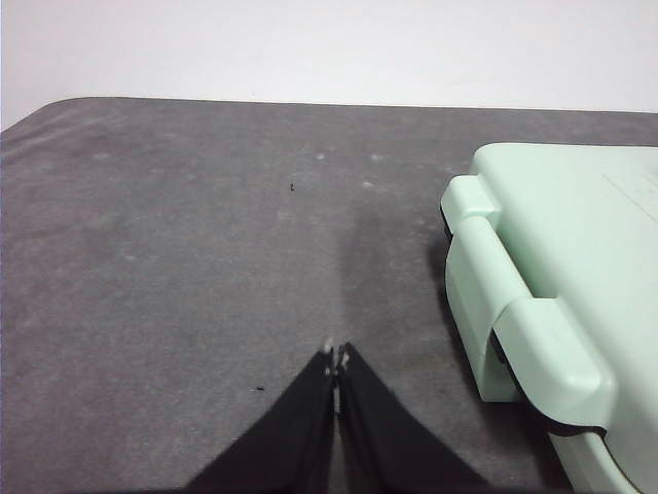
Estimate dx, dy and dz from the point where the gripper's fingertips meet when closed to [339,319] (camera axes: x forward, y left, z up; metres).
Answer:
(0.180, -0.001, -0.017)

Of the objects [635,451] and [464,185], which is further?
[464,185]

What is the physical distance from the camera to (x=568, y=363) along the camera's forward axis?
6.83 inches

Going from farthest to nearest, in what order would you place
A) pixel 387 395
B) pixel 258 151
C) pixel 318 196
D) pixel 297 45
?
pixel 297 45 > pixel 258 151 > pixel 318 196 > pixel 387 395

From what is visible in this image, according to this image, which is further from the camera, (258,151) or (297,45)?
(297,45)

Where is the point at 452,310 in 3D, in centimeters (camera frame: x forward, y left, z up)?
(29.5, -7.3, -4.0)

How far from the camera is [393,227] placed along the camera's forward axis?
40.2cm

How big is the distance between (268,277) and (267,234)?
0.059m

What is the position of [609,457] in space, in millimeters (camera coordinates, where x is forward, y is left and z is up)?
(166, -97, -74)

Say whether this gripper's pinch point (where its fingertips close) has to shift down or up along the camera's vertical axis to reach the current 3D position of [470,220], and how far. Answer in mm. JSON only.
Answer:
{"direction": "up", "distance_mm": 45}

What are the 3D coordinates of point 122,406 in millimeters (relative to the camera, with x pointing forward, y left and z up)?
(243, 111, -82)

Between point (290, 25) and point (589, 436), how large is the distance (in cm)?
60.6

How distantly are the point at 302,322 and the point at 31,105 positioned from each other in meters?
0.609

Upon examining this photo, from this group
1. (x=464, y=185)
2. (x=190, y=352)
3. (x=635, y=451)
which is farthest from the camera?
(x=464, y=185)

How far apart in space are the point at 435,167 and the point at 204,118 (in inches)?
12.20

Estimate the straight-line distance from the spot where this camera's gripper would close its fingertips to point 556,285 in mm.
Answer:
130

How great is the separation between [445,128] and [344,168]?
0.192 meters

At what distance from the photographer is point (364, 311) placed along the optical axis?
311mm

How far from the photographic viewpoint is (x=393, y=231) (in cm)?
39.7

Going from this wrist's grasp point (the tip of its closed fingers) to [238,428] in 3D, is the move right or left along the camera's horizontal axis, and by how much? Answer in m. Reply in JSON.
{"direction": "left", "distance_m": 0.050}

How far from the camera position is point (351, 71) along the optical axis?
665 mm

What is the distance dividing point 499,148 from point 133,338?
0.269m

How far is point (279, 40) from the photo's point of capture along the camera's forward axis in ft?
2.095

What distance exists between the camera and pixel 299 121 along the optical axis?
0.615m

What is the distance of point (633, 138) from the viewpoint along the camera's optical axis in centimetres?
60.7

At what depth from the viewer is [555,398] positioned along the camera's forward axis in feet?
0.567

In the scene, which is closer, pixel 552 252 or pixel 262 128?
pixel 552 252
